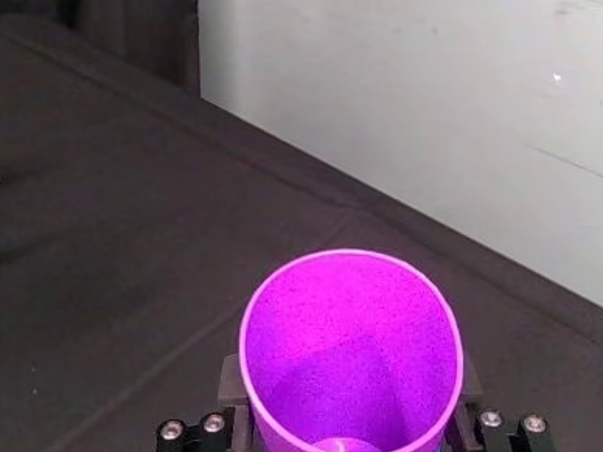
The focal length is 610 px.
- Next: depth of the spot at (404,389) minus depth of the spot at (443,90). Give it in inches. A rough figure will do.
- Around -22 inches
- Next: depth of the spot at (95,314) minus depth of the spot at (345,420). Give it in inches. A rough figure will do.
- Around 8 inches
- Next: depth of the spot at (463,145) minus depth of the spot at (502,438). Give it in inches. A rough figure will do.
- Around 24 inches
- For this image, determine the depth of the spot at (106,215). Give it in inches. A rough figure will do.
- Around 19 inches
